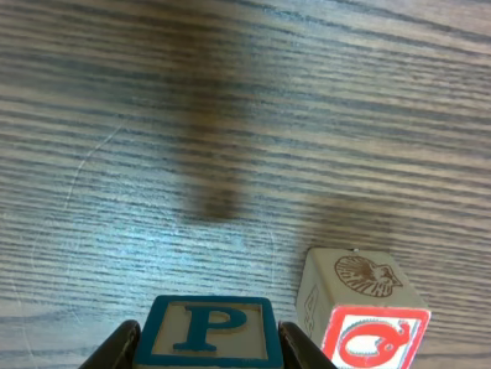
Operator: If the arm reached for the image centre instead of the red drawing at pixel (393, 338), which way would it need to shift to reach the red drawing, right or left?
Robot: right
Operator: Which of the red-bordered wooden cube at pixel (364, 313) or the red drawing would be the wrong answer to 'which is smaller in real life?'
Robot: the red-bordered wooden cube
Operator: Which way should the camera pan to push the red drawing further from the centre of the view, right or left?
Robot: left
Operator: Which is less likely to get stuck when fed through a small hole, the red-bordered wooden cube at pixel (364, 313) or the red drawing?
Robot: the red drawing
